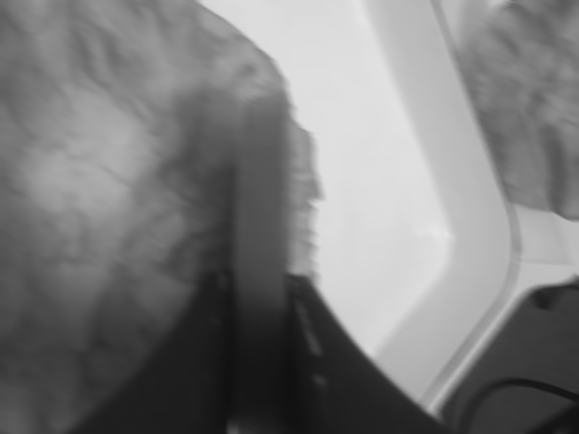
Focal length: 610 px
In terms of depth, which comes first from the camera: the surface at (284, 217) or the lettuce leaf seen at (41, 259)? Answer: It's the surface at (284, 217).
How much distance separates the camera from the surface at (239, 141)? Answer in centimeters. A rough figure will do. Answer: Somewhere near 17 cm.
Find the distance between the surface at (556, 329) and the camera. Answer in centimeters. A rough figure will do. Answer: 151 cm from the camera.
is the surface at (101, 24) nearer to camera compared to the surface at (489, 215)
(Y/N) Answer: Y
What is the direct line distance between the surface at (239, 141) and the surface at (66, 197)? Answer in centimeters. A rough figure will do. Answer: About 5 cm, straight-line.
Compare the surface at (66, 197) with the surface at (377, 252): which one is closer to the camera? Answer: The surface at (66, 197), I think.
